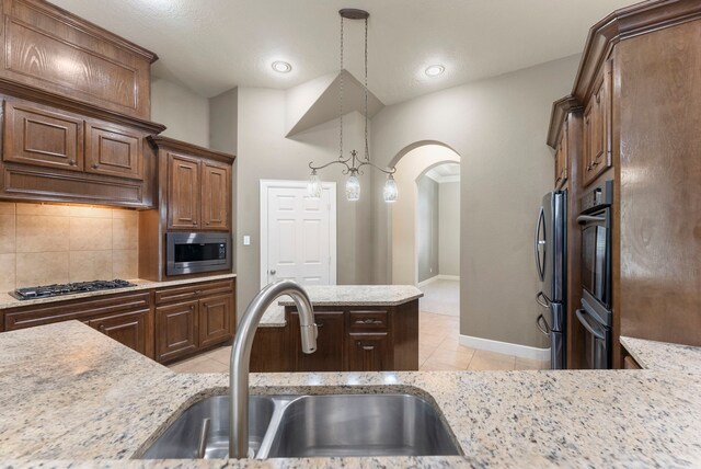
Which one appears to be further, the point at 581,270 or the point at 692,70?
the point at 581,270

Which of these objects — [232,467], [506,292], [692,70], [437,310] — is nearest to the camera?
[232,467]

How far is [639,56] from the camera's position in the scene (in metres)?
1.28

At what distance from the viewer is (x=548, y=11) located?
2469 millimetres

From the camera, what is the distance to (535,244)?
293 centimetres

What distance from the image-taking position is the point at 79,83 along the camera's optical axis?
107 inches

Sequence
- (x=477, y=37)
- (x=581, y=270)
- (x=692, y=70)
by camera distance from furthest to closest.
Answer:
(x=477, y=37) → (x=581, y=270) → (x=692, y=70)

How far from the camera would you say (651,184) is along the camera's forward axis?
1237 mm

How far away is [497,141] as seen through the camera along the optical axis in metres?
3.42

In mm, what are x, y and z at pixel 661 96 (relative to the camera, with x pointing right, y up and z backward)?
(1249, 553, -1233)

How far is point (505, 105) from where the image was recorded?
133 inches

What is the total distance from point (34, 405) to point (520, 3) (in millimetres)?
3439

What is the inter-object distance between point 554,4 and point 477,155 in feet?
4.77

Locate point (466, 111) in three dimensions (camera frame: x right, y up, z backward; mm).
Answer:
(1363, 1453, -3617)

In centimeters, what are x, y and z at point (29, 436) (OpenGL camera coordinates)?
(-60, -38, -57)

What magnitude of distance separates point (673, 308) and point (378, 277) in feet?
11.0

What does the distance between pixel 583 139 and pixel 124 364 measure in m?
2.78

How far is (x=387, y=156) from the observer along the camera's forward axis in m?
4.28

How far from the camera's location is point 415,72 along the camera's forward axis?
342 cm

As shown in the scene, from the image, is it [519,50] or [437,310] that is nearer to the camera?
[519,50]

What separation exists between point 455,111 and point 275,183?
7.79 ft

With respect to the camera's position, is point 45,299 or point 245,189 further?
point 245,189

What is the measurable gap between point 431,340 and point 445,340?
176 mm
